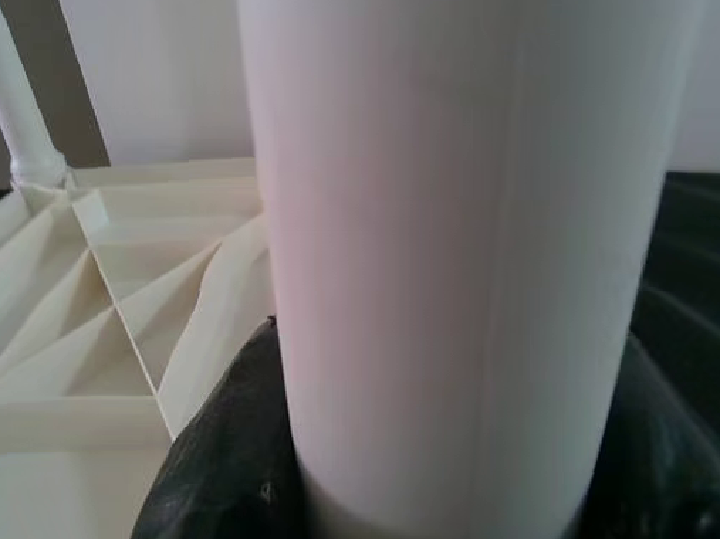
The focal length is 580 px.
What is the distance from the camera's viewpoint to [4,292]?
1.311 ft

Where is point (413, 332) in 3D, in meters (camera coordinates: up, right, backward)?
(-0.006, 0.005, -0.054)

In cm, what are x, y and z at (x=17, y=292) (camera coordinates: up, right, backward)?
(-1.6, -23.5, -39.9)

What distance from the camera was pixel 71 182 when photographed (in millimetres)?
535

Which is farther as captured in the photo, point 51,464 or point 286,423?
point 51,464

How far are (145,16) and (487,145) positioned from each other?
1.693 feet

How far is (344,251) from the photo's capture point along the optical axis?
0.183 feet

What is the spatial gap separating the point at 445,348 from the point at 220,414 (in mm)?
28

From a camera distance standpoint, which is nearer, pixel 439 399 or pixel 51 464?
pixel 439 399

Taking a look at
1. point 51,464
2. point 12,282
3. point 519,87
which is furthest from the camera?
point 12,282

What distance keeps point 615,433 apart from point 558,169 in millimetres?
29

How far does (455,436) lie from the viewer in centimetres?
5.4

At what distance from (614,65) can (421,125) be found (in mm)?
18

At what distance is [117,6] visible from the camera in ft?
1.59

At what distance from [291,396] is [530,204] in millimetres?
32

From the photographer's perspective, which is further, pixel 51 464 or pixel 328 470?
pixel 51 464

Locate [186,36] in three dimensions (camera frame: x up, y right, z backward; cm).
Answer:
(19.9, -14.8, -48.9)

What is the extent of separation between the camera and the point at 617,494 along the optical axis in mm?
58

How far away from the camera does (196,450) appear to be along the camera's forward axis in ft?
0.20

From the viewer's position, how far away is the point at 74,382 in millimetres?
311

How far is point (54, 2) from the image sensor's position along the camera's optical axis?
48.3 cm

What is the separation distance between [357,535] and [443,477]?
1.3 cm

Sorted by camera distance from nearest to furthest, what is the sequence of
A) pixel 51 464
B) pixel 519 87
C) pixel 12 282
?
pixel 519 87, pixel 51 464, pixel 12 282
